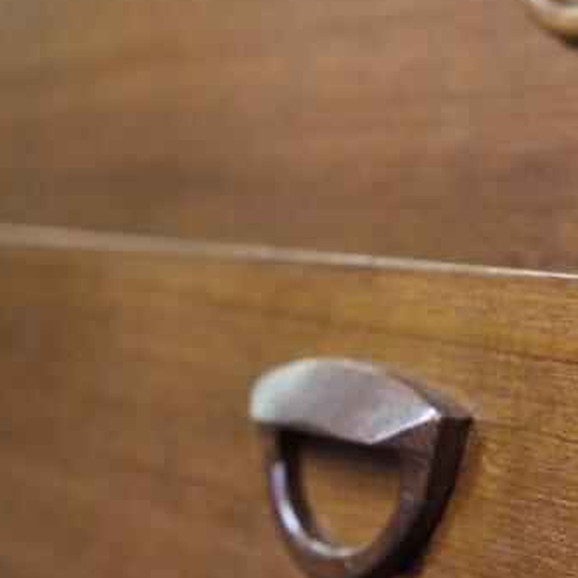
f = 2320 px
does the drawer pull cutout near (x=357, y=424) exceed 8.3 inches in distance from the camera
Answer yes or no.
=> yes
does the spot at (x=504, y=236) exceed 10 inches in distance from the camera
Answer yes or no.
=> yes
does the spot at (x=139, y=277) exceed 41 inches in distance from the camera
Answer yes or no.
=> no
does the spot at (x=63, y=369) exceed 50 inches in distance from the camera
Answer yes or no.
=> no
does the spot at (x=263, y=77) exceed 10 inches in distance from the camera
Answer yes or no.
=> yes
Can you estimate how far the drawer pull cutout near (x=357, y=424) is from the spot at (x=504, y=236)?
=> 0.076 meters
